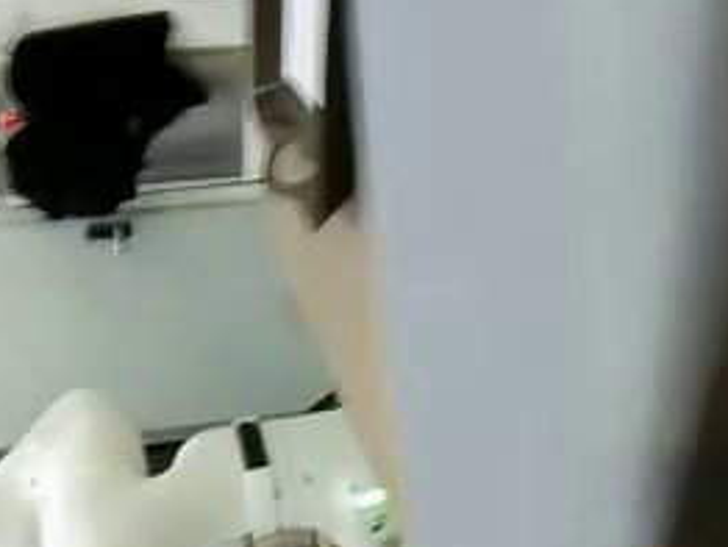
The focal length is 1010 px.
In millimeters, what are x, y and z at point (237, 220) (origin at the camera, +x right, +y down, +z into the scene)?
(-621, -262, 4912)

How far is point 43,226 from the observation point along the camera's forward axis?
184.42 inches

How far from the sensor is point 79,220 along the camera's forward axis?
15.248 ft

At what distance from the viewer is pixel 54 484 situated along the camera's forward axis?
3.046ft

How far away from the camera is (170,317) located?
16.410 ft

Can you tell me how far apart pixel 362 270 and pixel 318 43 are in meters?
0.176

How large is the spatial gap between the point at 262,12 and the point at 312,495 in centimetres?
45.6

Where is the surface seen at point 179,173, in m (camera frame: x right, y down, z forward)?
(-0.901, -0.491, 4.839)

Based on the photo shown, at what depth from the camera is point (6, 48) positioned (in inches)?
162.35

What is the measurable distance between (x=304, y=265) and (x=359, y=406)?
173 mm

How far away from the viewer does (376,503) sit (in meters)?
0.975

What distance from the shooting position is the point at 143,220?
15.757 ft

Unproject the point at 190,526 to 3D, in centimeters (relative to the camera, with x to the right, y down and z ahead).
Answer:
(-16.7, 23.7, 92.5)

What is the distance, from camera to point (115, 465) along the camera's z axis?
3.080 ft

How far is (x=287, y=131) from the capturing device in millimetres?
817
